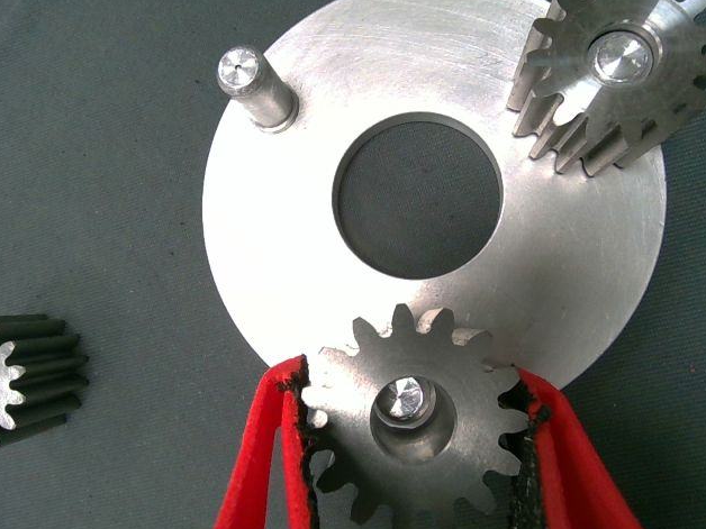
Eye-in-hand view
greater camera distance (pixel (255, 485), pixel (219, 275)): pixel (219, 275)
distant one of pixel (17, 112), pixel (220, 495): pixel (17, 112)
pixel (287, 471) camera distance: 0.069 metres
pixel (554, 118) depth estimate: 0.099 metres
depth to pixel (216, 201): 0.134 metres
